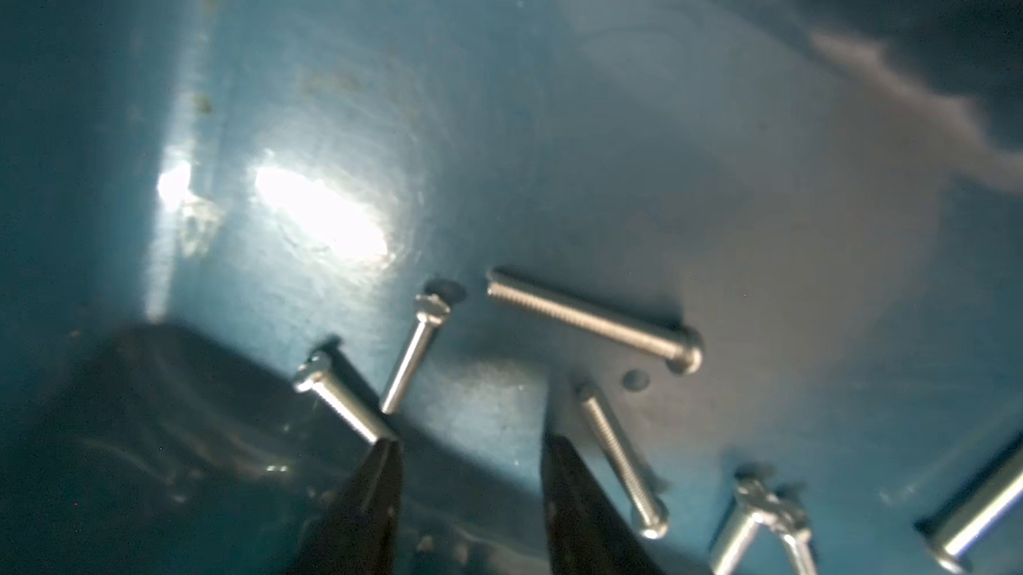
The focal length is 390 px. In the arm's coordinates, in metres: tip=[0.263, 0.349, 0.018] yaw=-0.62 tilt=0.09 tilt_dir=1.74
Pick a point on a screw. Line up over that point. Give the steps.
Screw: at (678, 348)
Where the gripper would land: (479, 444)
Error right in the picture ≈ 0.043 m
Error up in the picture ≈ 0.031 m
Picture right, in the arm's axes = (cos(yaw), sin(yaw)) = (cos(-0.62), sin(-0.62)) = (0.814, -0.581)
Picture up, in the arm's axes = (-sin(yaw), cos(yaw)) = (0.581, 0.814)
Move = error right · picture right + error up · picture up = 0.043 · (0.814, -0.581) + 0.031 · (0.581, 0.814) = (0.053, 0.000) m
New position = tip + move = (0.263, 0.349) + (0.053, 0.000) = (0.316, 0.349) m
Distance to move = √(0.053² + 0.000²) = 0.053 m
Lined up before moving (within 0.02 m)? 0.053 ≥ 0.02, so no
